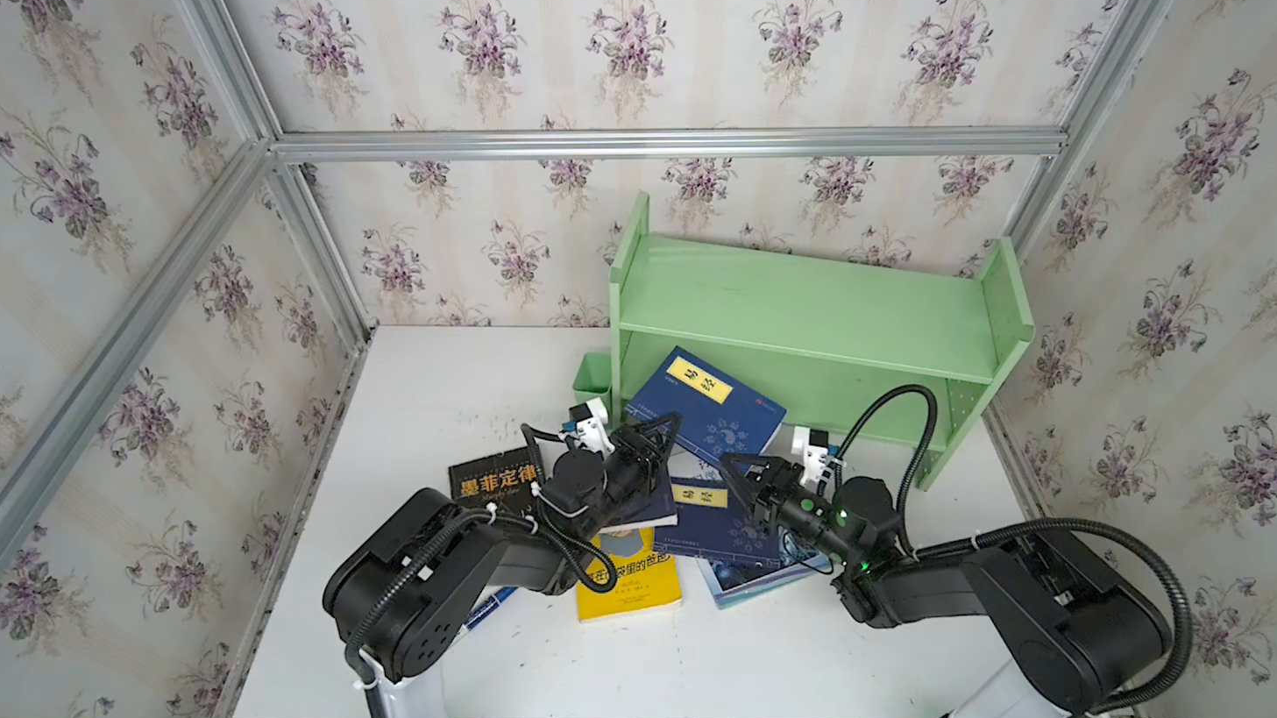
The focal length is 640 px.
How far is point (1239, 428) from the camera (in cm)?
74.0
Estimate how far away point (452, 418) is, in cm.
109.9
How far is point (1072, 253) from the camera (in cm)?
101.7
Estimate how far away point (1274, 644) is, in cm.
69.8
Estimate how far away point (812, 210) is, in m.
1.126
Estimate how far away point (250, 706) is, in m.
0.812
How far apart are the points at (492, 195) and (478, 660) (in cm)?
74.0
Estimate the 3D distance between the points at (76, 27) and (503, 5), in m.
0.479
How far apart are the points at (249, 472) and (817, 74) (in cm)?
102.5
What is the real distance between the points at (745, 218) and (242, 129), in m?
0.787
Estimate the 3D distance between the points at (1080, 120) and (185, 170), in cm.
124.4
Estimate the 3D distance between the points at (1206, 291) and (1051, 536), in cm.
50.4
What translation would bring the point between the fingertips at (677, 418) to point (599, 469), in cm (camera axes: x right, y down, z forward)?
-9.4, 5.0, -15.8
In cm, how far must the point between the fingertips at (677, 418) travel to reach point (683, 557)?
20.5
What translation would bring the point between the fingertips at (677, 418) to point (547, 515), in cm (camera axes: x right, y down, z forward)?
-15.3, 10.3, -14.8
